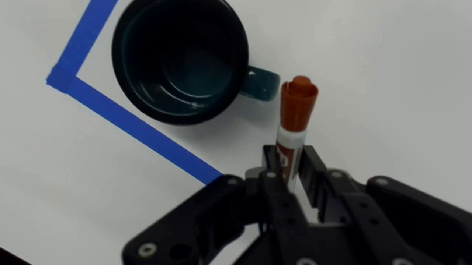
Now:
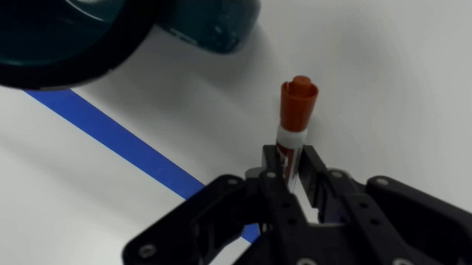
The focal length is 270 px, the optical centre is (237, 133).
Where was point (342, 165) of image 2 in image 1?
[351, 170]
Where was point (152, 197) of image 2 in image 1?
hidden
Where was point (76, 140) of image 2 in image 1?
[171, 173]
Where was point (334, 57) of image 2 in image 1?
[328, 99]
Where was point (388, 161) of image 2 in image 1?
[383, 164]
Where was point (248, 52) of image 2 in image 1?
[275, 103]
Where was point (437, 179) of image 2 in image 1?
[423, 173]
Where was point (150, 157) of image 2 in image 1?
hidden
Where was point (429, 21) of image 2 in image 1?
[380, 71]
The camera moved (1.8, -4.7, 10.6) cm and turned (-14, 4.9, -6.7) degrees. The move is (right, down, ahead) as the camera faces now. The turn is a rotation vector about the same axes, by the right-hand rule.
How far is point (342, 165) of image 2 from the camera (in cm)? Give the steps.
Match in image 1: (351, 170)
Lens distortion: small
Corrected for the turn = (351, 170) rotated by (14, -4.9, 6.7) degrees = (323, 115)
Shift in y = 115 - 165 = -50 px
Pixels from centre = 115 - 133 = -18 px
Depth = (focal length * move down - pixels from centre * move ahead) / shift = (270 * (-4.7) - (-18) * 10.6) / (-50) = (-1269 - (-190.8)) / (-50) = -1078.2 / (-50) = 21.6 cm
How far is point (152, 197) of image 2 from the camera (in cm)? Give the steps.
Match in image 1: hidden, so can't triangulate
Estimated depth: about 23.4 cm
